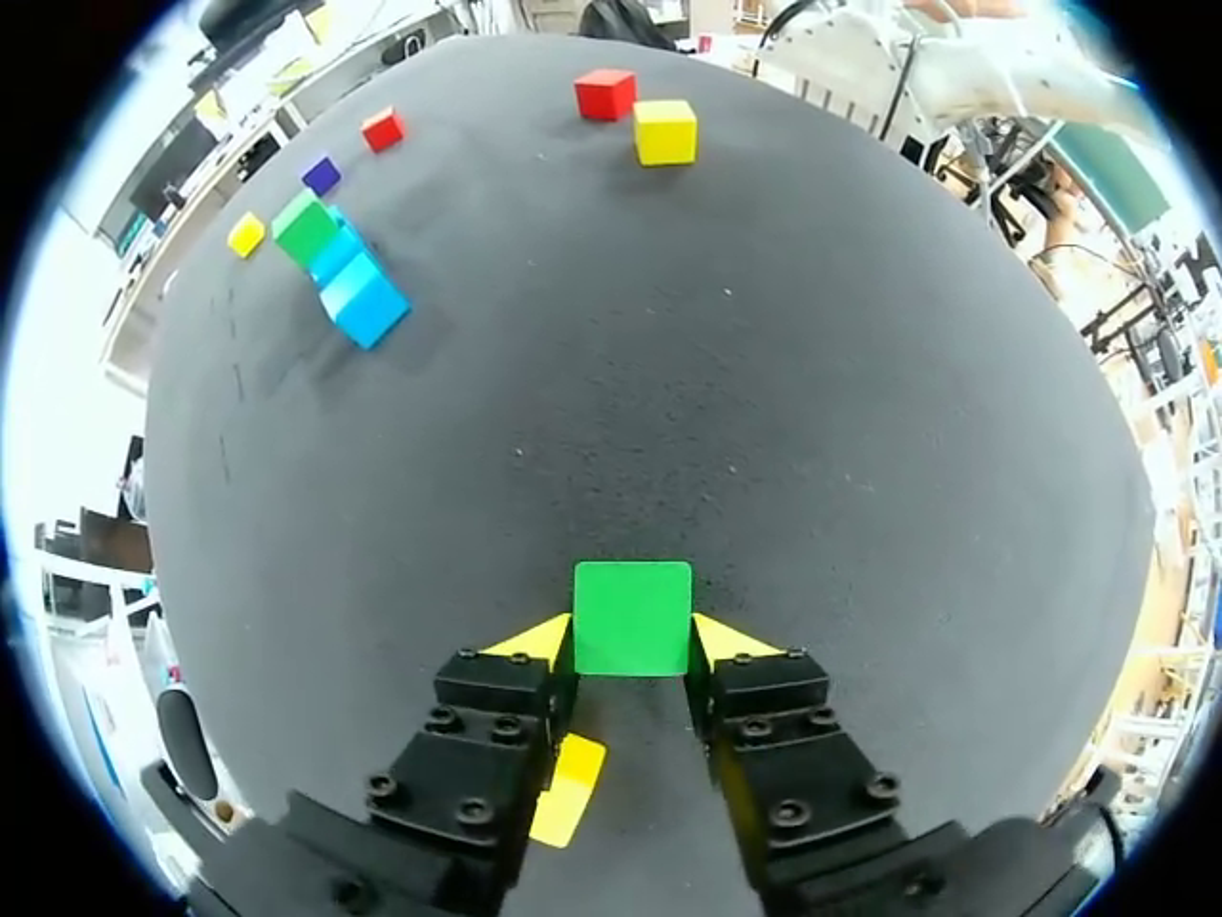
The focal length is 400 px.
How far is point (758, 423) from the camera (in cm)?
13.5
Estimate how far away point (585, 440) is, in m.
0.139
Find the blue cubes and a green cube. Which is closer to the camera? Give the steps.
Blue cubes: at (359, 295), depth: about 13.4 cm
Green cube: at (632, 618), depth: about 9.2 cm
Depths: 9.2 < 13.4
Closer: green cube
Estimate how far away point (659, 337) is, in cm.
14.6
